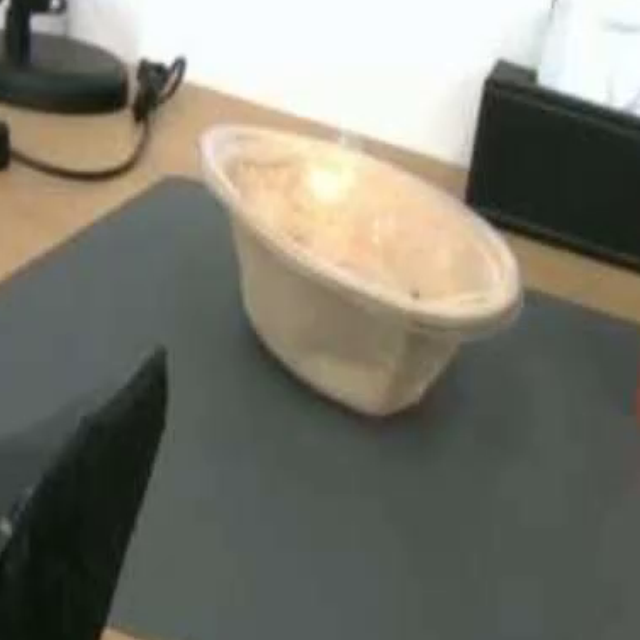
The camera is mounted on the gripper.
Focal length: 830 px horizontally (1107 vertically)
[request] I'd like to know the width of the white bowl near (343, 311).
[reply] ~15.3cm
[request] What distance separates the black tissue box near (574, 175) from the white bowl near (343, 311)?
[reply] ~38.3cm
